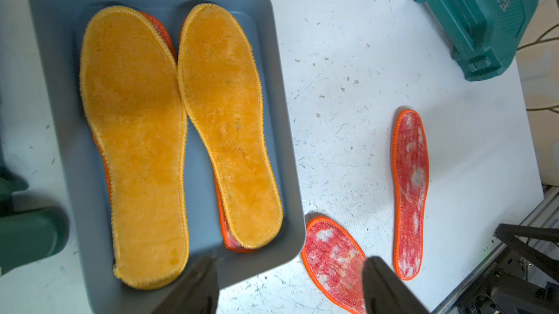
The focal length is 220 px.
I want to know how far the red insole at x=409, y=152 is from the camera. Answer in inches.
Roughly 13 inches from the viewpoint.
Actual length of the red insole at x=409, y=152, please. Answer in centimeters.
About 24 centimeters, I think.
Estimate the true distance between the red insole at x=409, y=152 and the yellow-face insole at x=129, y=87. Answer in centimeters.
Estimated: 36 centimeters.
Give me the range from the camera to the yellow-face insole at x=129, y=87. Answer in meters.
The camera is 0.19 meters from the yellow-face insole at x=129, y=87.
